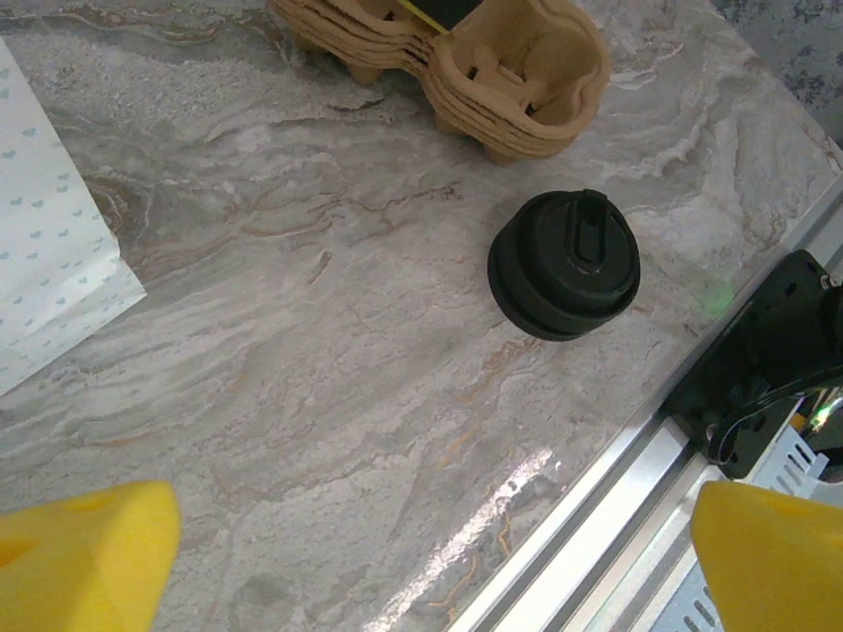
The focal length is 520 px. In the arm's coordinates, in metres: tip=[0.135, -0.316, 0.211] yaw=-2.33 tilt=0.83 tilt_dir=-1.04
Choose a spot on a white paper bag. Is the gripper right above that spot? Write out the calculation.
White paper bag: at (46, 252)
Going straight down, the gripper lands at: (327, 504)
Gap right in the image ≈ -0.116 m
Gap up in the image ≈ 0.087 m
Image right, in the arm's axes = (cos(yaw), sin(yaw)) = (cos(-2.33), sin(-2.33)) = (-0.688, -0.725)
Image up, in the arm's axes = (-sin(yaw), cos(yaw)) = (0.725, -0.688)
Move = gap right × image right + gap up × image up = -0.116 × (-0.688, -0.725) + 0.087 × (0.725, -0.688) = (0.143, 0.024) m
Target = tip + move = (0.135, -0.316) + (0.143, 0.024) = (0.278, -0.292) m
Length of the move = √(0.143² + 0.024²) = 0.145 m
Lined up (within 0.02 m)? 0.145 ≥ 0.02, so no
